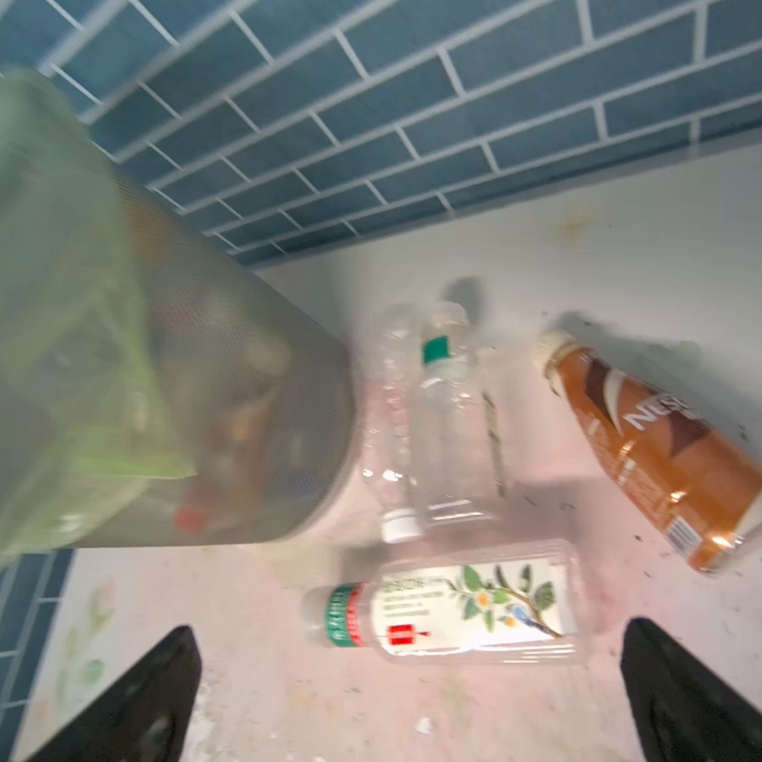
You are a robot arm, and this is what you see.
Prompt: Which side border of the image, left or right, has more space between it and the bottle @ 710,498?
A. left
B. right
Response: A.

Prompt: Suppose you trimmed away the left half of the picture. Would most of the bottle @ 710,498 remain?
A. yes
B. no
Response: A.

